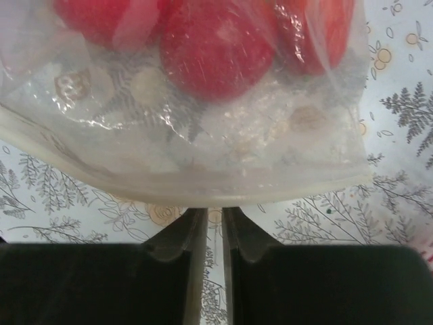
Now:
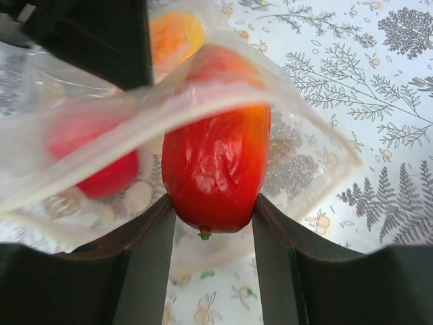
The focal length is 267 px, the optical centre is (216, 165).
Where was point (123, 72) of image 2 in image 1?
out of view
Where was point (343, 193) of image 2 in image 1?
[388, 98]
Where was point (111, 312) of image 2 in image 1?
on the gripper
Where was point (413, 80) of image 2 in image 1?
out of view
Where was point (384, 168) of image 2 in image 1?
out of view
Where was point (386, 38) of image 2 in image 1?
out of view
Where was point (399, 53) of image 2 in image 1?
out of view
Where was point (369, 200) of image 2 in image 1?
[416, 109]
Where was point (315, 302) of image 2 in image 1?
on the gripper
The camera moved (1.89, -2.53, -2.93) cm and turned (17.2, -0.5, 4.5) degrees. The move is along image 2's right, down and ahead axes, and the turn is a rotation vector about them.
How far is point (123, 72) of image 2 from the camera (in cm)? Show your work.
Same point in image 1: out of view, so can't triangulate
Estimated depth ≈ 17.8 cm
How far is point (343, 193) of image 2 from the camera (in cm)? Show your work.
Same point in image 1: (388, 98)
Lens distortion: small
With the camera's turn undone = (388, 98) rotated by (-17.2, 0.5, -4.5) degrees = (383, 166)
Disparity in x = 383 - 343 = 40 px
Pixels from centre = 383 - 216 = 167 px
Depth = (focal length * move right - pixels from centre * move ahead) / disparity = (267 * 1.89 - 167 * (-2.93)) / 40 = (504.63 - (-489.31)) / 40 = 993.94 / 40 = 24.8 cm
